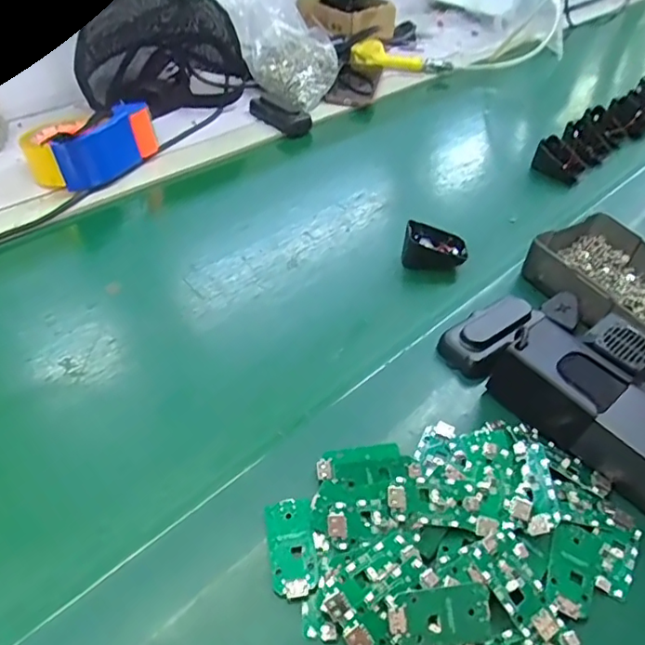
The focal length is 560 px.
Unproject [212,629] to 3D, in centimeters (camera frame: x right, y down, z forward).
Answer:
(-6.5, 18.2, 33.4)

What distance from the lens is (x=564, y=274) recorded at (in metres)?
0.55

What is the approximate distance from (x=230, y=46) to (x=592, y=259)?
0.62 m

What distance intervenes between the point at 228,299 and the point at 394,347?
0.17m

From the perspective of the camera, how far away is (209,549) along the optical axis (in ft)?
1.21

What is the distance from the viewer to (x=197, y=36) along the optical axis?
0.89 meters

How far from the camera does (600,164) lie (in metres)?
0.83

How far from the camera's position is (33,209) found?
651mm

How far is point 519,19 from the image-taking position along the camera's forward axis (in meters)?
1.17

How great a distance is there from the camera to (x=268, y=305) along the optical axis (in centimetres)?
56.3

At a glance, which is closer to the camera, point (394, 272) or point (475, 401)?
point (475, 401)

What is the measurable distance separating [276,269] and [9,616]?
46.5 centimetres

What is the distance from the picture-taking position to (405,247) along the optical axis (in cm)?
60.6

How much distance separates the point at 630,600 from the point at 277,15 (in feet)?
3.09

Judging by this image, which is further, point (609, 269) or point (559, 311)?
point (609, 269)

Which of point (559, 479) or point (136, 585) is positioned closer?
point (136, 585)

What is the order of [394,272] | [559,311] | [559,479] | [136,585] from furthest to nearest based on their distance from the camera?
[394,272] > [559,311] > [559,479] > [136,585]

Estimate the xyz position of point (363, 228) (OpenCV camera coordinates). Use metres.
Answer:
(0.048, -0.110, 0.659)

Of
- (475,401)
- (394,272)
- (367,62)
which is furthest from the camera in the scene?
(367,62)

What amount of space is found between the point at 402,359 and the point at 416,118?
2.854 feet

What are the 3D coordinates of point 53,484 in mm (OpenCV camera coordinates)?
(-312, 188, 654)

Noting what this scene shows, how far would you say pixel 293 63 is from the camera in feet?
2.89

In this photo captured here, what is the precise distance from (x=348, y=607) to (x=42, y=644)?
170 mm
